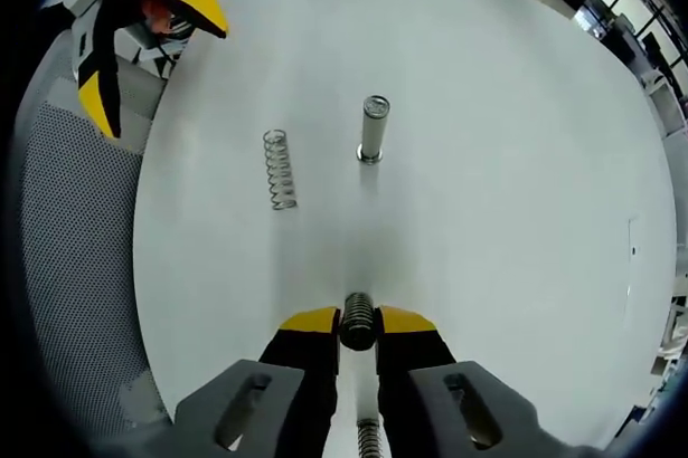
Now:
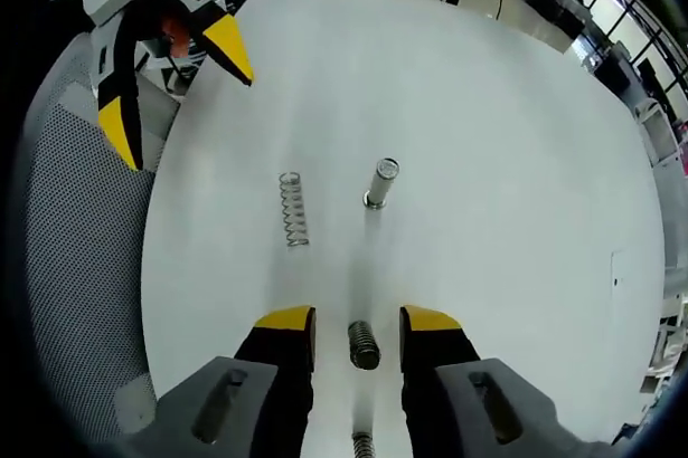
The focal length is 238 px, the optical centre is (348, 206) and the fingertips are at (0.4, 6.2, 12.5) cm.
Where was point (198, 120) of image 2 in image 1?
[184, 92]
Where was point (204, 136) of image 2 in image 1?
[190, 108]
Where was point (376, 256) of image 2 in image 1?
[373, 218]
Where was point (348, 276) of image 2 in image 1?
[342, 241]
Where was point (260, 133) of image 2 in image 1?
[244, 96]
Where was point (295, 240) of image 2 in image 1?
[280, 202]
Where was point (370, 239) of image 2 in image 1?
[367, 199]
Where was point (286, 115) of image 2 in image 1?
[272, 76]
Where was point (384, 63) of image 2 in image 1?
[376, 20]
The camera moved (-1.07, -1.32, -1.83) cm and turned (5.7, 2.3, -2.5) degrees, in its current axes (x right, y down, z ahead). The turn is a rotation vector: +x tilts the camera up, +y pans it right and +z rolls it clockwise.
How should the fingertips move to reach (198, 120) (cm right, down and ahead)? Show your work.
Match in image 1: (184, 92)
Lens distortion: too large to triangulate
Estimated depth ≈ 19.4 cm
Right of the camera ≈ -15.2 cm
Down from the camera ≈ -8.8 cm
Offset = (right, down, depth) − fingertips = (-15.2, -8.8, 19.4) − (0.4, 6.2, 12.5) = (-15.6, -15.0, 6.9) cm
Between the fingers? no
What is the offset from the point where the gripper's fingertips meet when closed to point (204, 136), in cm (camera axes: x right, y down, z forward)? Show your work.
Match in image 1: (190, 108)
Lens distortion: too large to triangulate
Estimated depth ≈ 18.8 cm
Right of the camera ≈ -13.7 cm
Down from the camera ≈ -6.6 cm
Offset = (right, down, depth) − fingertips = (-13.7, -6.6, 18.8) − (0.4, 6.2, 12.5) = (-14.1, -12.8, 6.3) cm
Between the fingers? no
